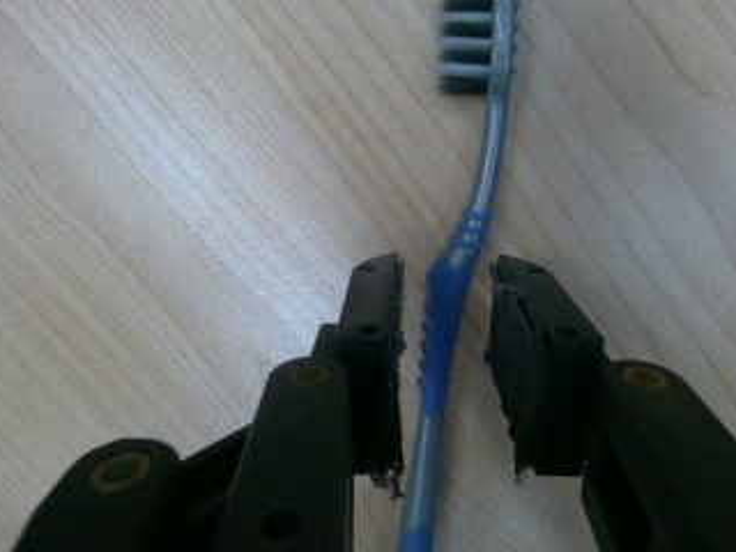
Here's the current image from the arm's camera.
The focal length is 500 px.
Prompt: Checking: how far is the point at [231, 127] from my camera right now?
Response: Around 126 millimetres.

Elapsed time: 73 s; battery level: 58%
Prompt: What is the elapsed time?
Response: The elapsed time is 73 s.

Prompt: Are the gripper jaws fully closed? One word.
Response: No

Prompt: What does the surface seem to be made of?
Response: It seems to be made of light wood or a wood-look laminate.

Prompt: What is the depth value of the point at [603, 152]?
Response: About 119 millimetres from the camera.

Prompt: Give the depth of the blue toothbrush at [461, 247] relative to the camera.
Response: Its depth is about 118 millimetres.

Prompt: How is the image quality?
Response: Slightly soft and grainy

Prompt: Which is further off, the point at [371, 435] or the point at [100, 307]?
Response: The point at [100, 307].

